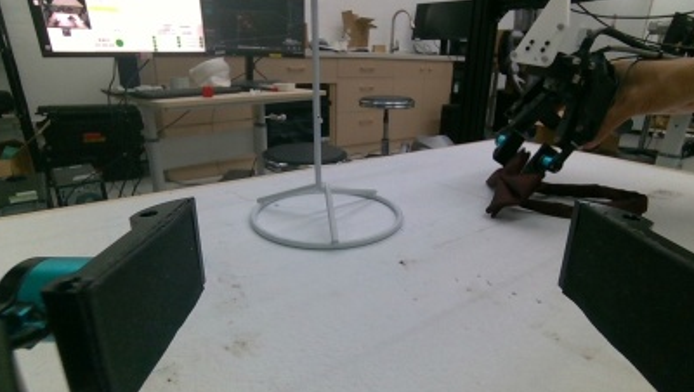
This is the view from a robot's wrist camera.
Question: How far back from the lens is the spot at pixel (571, 108)? Tell me briefly.
Answer: About 14.5 inches.

Question: How far back from the lens is the spot at pixel (250, 78)? Tell me briefly.
Answer: About 78.1 inches.

Question: How far back from the lens is the spot at pixel (73, 179)? Tell me briefly.
Answer: About 56.2 inches.

Question: How far back from the lens is the spot at pixel (498, 280)? Tell me briefly.
Answer: About 9.9 inches.

